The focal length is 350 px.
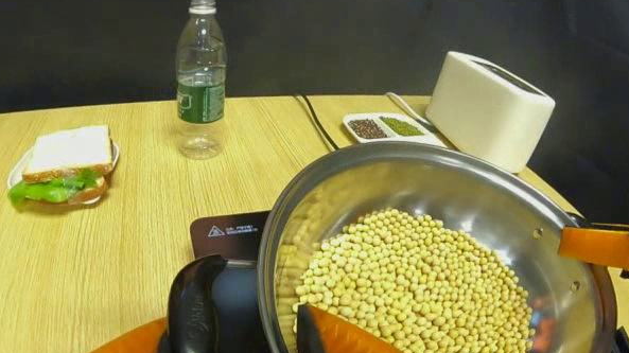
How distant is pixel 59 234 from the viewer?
10.69 inches

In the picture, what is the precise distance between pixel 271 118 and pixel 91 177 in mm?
314

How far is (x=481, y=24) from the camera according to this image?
66.2 cm

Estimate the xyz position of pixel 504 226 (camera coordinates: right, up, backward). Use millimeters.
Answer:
(192, -58, -297)

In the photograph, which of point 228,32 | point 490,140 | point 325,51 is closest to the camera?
point 490,140

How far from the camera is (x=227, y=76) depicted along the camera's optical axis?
24.25 inches

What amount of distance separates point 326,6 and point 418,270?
1.796 ft

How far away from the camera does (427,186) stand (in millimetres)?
306

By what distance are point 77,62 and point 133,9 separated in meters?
0.158

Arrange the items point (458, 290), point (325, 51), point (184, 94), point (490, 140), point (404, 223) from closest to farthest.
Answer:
point (458, 290) < point (404, 223) < point (184, 94) < point (490, 140) < point (325, 51)

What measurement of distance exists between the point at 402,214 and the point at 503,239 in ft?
0.373

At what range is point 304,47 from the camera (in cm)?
62.3

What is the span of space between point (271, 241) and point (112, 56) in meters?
0.551

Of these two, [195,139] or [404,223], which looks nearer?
[404,223]

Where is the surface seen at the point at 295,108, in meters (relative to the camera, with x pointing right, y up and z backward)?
(-0.032, 0.138, -0.597)

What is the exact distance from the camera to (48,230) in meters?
0.270

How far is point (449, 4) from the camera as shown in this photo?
2.024 feet

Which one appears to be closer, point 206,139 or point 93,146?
point 93,146

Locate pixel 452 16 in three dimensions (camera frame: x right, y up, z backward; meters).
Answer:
(0.331, 0.387, -0.638)

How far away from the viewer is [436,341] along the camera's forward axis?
0.677 feet

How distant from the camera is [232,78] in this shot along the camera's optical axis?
0.623 meters

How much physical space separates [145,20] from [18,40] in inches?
10.19
